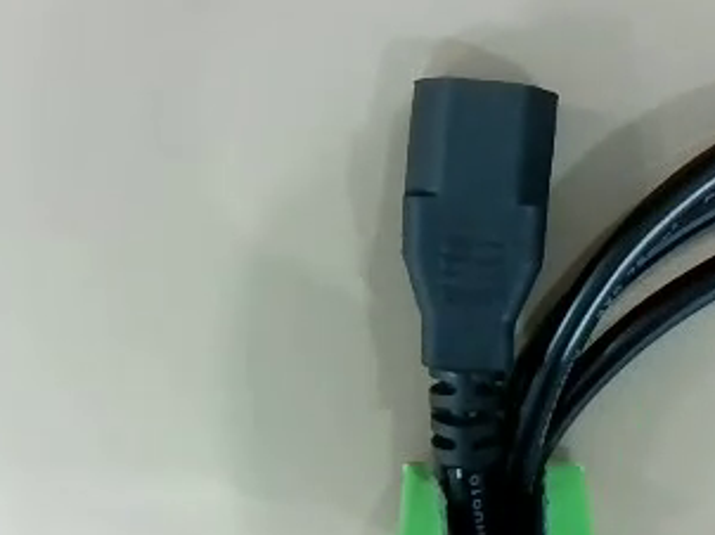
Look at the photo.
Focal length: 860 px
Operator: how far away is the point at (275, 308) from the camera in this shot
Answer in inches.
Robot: 6.1in
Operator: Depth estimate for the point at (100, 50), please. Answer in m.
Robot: 0.149m
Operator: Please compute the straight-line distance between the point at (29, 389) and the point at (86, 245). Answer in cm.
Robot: 3.6cm
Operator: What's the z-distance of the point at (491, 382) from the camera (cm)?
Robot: 13.1cm
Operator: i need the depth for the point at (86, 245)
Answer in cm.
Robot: 15.9cm
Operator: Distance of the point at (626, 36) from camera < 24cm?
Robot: yes
